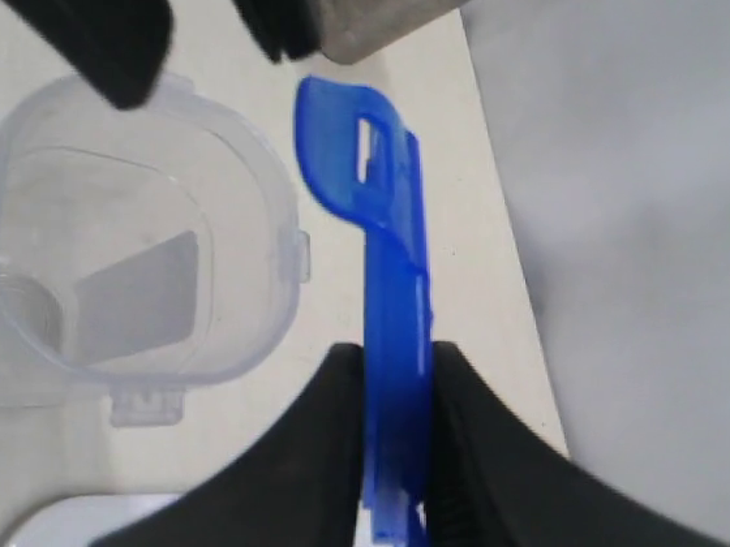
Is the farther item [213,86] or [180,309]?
[213,86]

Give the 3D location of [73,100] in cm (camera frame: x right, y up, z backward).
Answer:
(-6.9, 4.1, -15.2)

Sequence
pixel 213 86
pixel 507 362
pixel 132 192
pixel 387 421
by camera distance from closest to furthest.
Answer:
pixel 387 421, pixel 132 192, pixel 213 86, pixel 507 362

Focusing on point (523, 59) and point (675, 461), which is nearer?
point (675, 461)

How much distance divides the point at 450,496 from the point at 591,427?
0.51 m

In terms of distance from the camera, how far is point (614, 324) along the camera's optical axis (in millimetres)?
535

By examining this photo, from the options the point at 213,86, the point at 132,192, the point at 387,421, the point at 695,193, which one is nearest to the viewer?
the point at 387,421

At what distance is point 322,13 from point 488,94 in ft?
0.70

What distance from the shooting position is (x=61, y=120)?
15.6 cm

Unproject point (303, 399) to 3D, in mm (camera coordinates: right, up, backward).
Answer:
(-9, -18, -93)

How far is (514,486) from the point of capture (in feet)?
0.23

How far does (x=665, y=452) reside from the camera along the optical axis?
0.51 metres

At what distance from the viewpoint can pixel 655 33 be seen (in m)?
0.49

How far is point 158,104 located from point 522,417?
42.9 centimetres

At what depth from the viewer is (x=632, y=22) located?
499 millimetres

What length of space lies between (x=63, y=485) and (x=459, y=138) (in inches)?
15.93

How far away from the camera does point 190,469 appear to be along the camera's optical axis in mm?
323

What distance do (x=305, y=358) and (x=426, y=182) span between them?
0.637ft

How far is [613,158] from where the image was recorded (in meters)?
0.52

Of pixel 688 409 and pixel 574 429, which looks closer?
pixel 688 409

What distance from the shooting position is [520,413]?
0.52 metres

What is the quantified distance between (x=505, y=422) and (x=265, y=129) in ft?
1.15

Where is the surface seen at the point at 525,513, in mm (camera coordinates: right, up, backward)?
(16, -23, -64)
